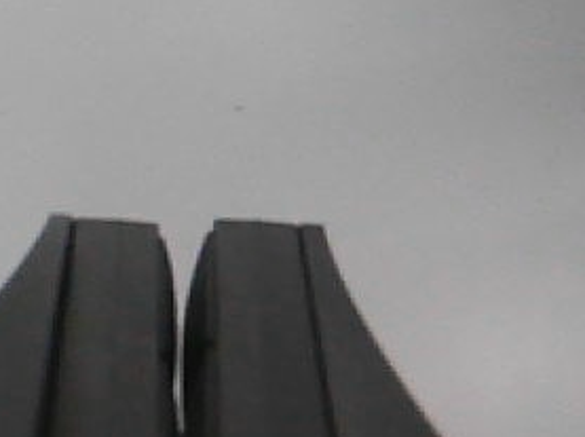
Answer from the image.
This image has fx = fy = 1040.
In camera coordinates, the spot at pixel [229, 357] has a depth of 9.1 cm.
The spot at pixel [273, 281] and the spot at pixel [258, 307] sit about 0.5 cm from each other.
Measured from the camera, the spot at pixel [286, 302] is 10.0 cm away.
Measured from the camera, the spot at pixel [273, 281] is 10.2 cm away.
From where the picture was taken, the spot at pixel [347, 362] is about 9.4 cm away.
